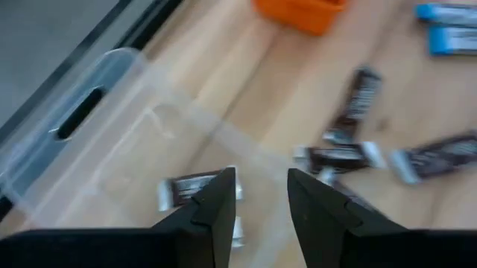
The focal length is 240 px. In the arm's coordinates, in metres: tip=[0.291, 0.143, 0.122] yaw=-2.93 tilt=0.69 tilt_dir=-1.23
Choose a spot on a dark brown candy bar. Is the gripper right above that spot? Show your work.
Dark brown candy bar: at (437, 158)
Going straight down, the gripper lands at: (266, 200)
Error right in the picture ≈ 0.154 m
Error up in the picture ≈ 0.032 m
Picture right, in the arm's axes = (cos(yaw), sin(yaw)) = (cos(-2.93), sin(-2.93)) = (-0.978, -0.210)
Picture up, in the arm's axes = (-sin(yaw), cos(yaw)) = (0.210, -0.978)
Move = error right × picture right + error up × picture up = 0.154 × (-0.978, -0.210) + 0.032 × (0.210, -0.978) = (-0.144, -0.064) m
New position = tip + move = (0.291, 0.143) + (-0.144, -0.064) = (0.147, 0.079) m
Length of the move = √((-0.144)² + (-0.064)²) = 0.158 m
Lined up (within 0.02 m)? 0.158 ≥ 0.02, so no
